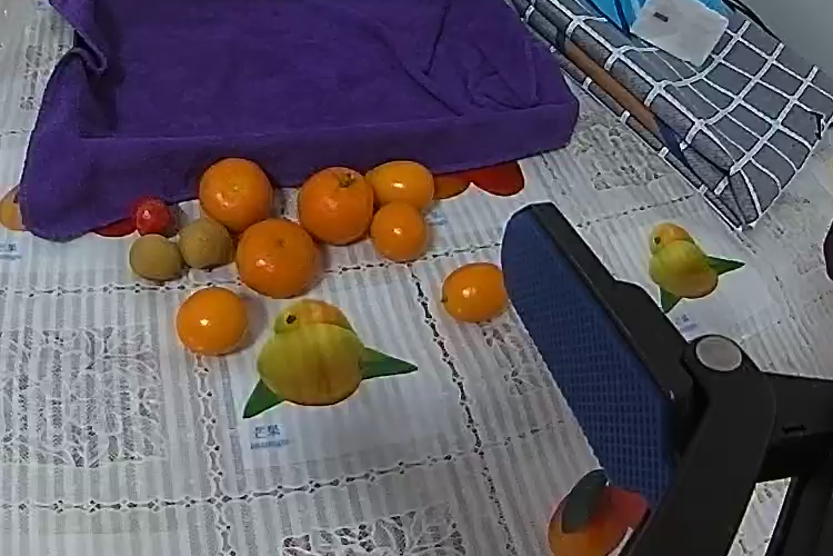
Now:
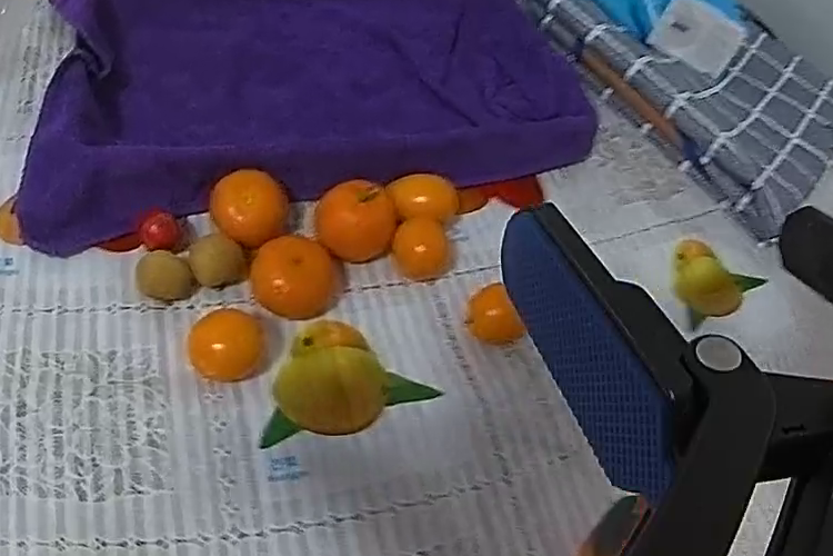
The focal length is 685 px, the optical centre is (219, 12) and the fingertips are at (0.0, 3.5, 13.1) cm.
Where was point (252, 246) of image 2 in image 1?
[238, 230]
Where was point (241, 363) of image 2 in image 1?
[227, 338]
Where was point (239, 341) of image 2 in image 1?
[225, 317]
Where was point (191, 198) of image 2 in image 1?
[182, 186]
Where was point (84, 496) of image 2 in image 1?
[81, 462]
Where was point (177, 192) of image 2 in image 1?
[169, 181]
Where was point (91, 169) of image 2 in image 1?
[89, 160]
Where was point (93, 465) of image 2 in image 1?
[89, 433]
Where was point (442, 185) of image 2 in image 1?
[419, 171]
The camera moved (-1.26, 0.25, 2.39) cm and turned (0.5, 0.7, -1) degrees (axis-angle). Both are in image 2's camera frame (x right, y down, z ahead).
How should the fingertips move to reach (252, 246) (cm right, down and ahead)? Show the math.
In image 1: (238, 230)
Lens distortion: small
With the camera's turn undone = (238, 230) rotated by (-0.5, -0.7, 1) degrees = (226, 237)
Disparity in x = 226 - 252 = -26 px
Pixels from centre = 226 - 219 = 7 px
Depth = (focal length · move right - pixels from centre · move ahead) / disparity = (685 · (-1.26) - 7 · 2.39) / (-26) = (-863.1 - 16.73) / (-26) = -879.83 / (-26) = 33.8 cm
Right of the camera ≈ 1.7 cm
Down from the camera ≈ 12.0 cm
Offset = (right, down, depth) - fingertips = (1.7, 12.0, 33.8) - (0.0, 3.5, 13.1) = (1.7, 8.5, 20.7) cm
If I closed now, would that point be between the fingertips? no
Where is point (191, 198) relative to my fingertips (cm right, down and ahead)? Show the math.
In image 1: (182, 186)
Lens distortion: small
With the camera's turn undone = (182, 186) rotated by (-0.5, -0.7, 1) degrees = (170, 192)
Disparity in x = 170 - 191 = -21 px
Pixels from centre = 170 - 219 = -49 px
Depth = (focal length · move right - pixels from centre · move ahead) / disparity = (685 · (-1.26) - (-49) · 2.39) / (-21) = (-863.1 - (-117.11)) / (-21) = -745.99 / (-21) = 35.5 cm
Right of the camera ≈ -1.5 cm
Down from the camera ≈ 9.9 cm
Offset = (right, down, depth) - fingertips = (-1.5, 9.9, 35.5) - (0.0, 3.5, 13.1) = (-1.5, 6.4, 22.4) cm
If I closed now, would that point be between the fingertips? no
